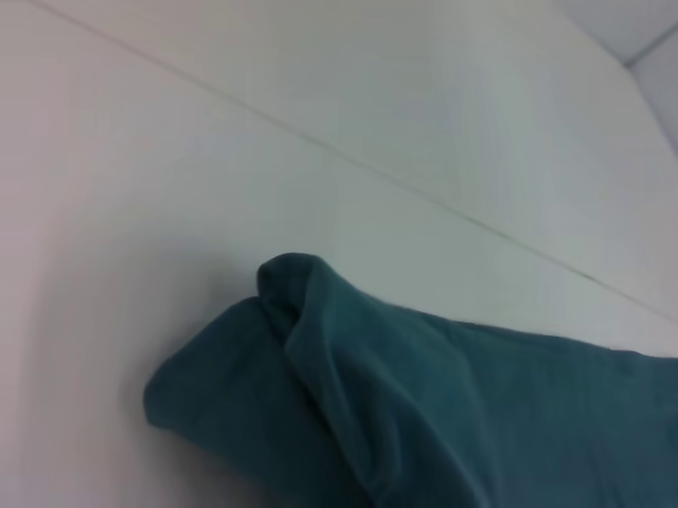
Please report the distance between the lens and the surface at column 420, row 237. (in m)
0.398 m

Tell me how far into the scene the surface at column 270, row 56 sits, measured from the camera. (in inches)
15.5 in

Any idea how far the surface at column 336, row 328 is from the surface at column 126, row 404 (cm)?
9.2 cm

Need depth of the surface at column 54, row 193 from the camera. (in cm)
24.5 cm

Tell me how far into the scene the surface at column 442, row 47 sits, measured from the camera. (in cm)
59.4 cm

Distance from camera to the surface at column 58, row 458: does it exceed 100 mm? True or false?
True

